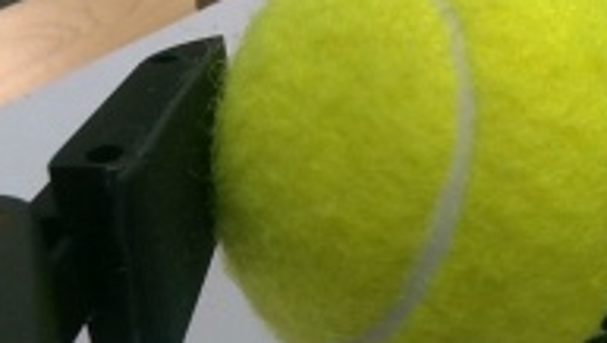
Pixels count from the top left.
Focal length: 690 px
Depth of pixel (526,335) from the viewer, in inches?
2.4 inches
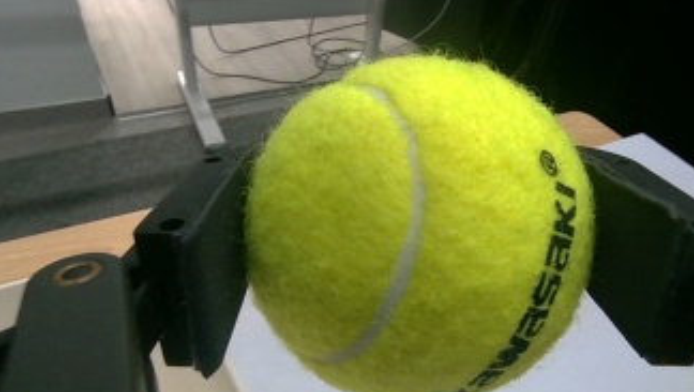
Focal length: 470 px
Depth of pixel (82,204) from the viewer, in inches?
52.5 inches
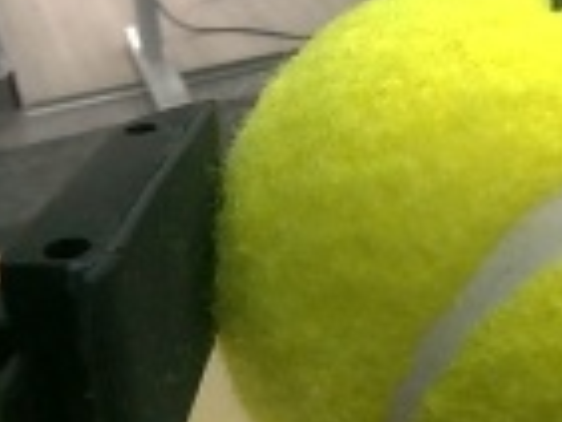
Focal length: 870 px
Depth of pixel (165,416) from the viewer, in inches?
3.5 inches
